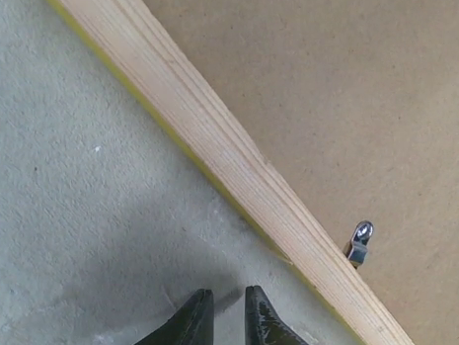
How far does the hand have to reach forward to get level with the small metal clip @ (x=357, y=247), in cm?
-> 1.8cm
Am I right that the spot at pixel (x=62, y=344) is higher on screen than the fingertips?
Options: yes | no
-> no
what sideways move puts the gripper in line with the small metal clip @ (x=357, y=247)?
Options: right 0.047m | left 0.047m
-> right 0.047m
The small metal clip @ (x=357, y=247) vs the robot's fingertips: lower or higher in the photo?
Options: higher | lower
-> higher
